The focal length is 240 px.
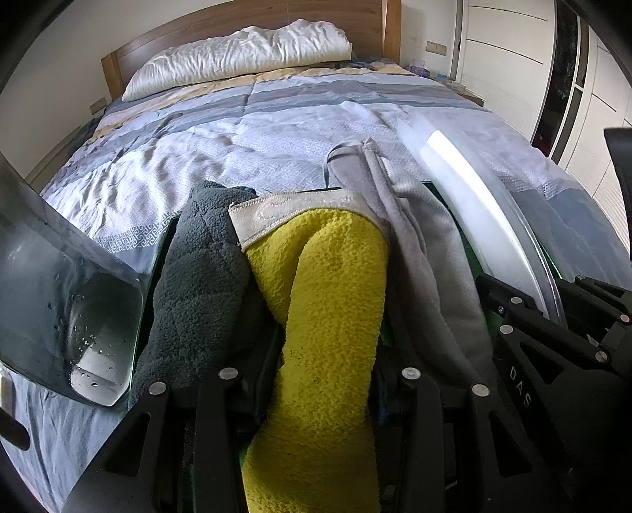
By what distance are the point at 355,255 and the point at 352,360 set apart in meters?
0.041

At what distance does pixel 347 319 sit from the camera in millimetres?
85

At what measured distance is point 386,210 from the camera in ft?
0.424

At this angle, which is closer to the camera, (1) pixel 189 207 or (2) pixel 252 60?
(1) pixel 189 207

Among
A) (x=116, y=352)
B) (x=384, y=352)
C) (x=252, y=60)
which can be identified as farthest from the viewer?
(x=252, y=60)

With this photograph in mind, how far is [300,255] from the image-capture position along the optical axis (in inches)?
4.09

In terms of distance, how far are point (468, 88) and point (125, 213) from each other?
1862 mm

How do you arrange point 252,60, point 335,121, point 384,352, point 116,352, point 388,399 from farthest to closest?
1. point 252,60
2. point 335,121
3. point 116,352
4. point 384,352
5. point 388,399

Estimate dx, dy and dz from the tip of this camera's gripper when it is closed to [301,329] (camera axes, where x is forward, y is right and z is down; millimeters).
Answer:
(-43, -5, -12)

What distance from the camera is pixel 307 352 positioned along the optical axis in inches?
3.22

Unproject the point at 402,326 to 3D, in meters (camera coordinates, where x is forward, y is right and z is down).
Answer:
(0.118, 0.044, 0.031)

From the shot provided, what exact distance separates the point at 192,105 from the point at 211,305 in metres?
0.761

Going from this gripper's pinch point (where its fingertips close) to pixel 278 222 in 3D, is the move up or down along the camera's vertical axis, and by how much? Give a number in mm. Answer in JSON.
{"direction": "up", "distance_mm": 55}

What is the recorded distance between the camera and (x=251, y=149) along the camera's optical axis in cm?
28.5

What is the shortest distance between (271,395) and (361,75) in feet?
3.044

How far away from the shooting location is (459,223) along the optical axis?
0.153 metres

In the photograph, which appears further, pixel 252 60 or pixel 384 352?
pixel 252 60

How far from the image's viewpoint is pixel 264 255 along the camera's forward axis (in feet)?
0.359

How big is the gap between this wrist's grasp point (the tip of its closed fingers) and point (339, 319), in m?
0.049

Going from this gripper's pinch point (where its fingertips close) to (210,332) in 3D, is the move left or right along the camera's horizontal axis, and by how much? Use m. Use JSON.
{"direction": "left", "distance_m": 0.043}

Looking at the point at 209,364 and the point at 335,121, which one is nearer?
the point at 209,364

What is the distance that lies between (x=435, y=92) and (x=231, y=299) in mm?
768

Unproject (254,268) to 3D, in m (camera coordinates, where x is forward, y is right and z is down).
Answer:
(0.111, -0.029, 0.001)

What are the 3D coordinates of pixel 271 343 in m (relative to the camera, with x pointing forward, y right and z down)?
(0.094, -0.018, 0.031)

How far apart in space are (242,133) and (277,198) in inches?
11.16

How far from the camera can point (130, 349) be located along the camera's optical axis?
13.3cm

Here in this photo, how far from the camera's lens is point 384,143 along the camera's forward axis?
27.0 centimetres
